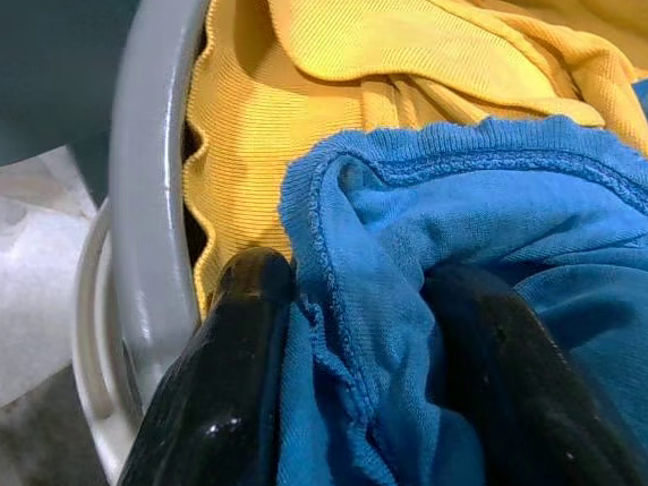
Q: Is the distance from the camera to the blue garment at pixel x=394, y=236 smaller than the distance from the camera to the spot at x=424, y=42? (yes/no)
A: Yes.
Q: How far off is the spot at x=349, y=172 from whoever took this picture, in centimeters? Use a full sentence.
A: Looking through the camera, the spot at x=349, y=172 is about 9.7 cm away.
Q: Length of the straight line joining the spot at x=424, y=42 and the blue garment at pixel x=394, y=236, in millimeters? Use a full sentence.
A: The 3D distance between the spot at x=424, y=42 and the blue garment at pixel x=394, y=236 comes to 76 mm.
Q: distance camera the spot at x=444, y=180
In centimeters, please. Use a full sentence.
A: In this image, the depth of the spot at x=444, y=180 is roughly 10.3 cm.
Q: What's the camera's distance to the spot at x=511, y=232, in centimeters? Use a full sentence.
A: The depth of the spot at x=511, y=232 is 9.8 cm.
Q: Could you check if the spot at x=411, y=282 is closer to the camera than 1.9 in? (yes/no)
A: No.
